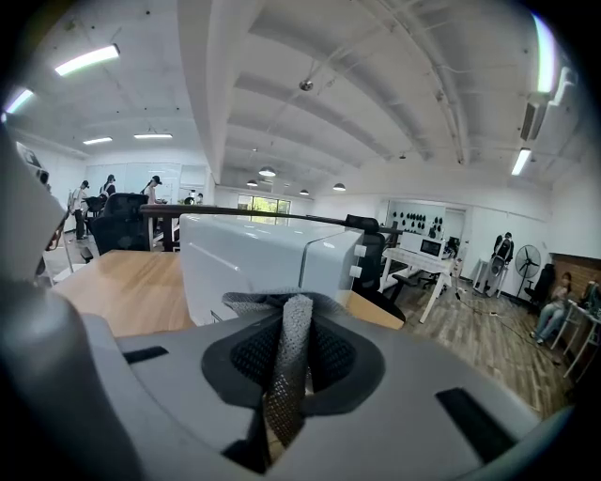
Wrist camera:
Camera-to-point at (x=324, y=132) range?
373 centimetres
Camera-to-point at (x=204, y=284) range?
19 centimetres
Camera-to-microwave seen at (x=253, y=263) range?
13 centimetres
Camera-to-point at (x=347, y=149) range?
448 centimetres
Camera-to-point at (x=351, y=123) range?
309 centimetres
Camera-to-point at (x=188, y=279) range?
23 centimetres
